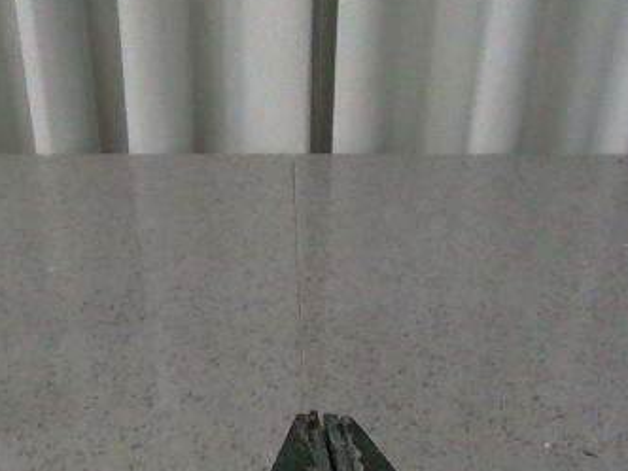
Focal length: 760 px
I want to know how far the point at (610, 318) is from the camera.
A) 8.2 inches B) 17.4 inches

B) 17.4 inches

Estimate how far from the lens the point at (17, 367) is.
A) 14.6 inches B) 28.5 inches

A) 14.6 inches

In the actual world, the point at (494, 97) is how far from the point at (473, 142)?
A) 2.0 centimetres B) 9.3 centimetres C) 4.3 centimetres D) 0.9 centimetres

C) 4.3 centimetres

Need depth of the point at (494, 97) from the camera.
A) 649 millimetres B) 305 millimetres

A) 649 millimetres

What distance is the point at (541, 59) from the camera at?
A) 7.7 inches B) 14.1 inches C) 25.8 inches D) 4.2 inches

C) 25.8 inches

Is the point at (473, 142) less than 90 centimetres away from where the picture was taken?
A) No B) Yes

B) Yes

